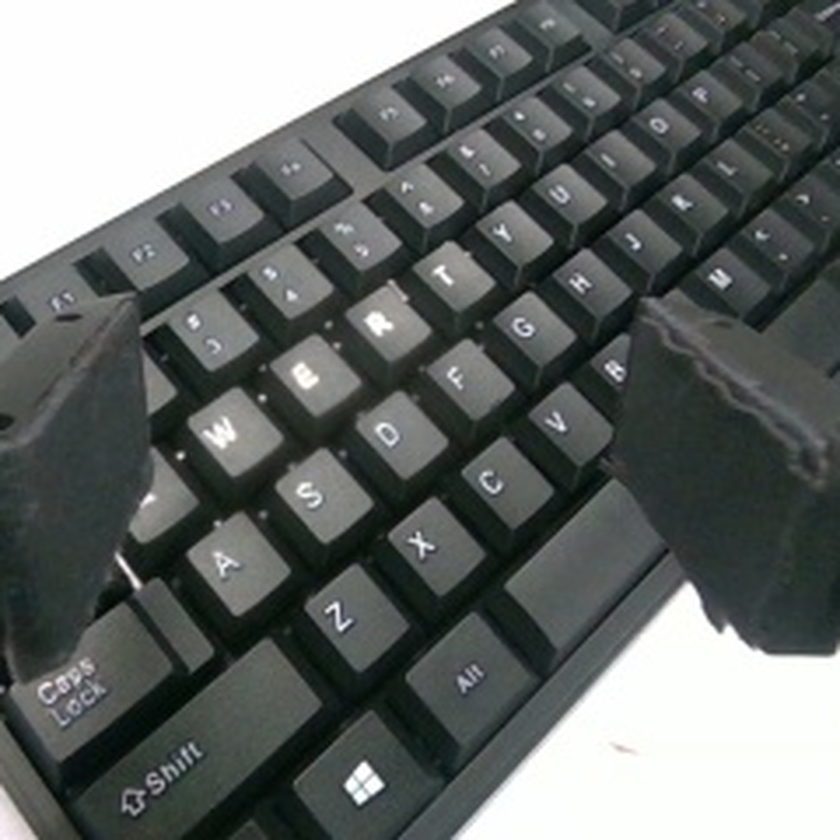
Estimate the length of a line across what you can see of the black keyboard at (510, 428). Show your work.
Physical size ≈ 13.1 cm
Opposite edges: (329, 102), (626, 637)
Apparent size = sqrt((626 - 329)^2 + (637 - 102)^2) = 612 px
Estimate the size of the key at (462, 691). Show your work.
Physical size ≈ 2.0 cm
Opposite edges: (421, 733), (505, 649)
Apparent size = sqrt((505 - 421)^2 + (733 - 649)^2) = 119 px
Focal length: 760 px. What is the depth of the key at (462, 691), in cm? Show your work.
Distance from the camera = focal length * physical size / apparent size = 760 * 2.0 / 119 = 12.8 cm
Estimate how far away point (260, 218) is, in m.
0.154
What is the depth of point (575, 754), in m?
0.139
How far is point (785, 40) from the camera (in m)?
0.204
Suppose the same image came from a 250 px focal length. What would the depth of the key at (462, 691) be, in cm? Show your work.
Distance from the camera = focal length * physical size / apparent size = 250 * 2.0 / 119 = 4.2 cm
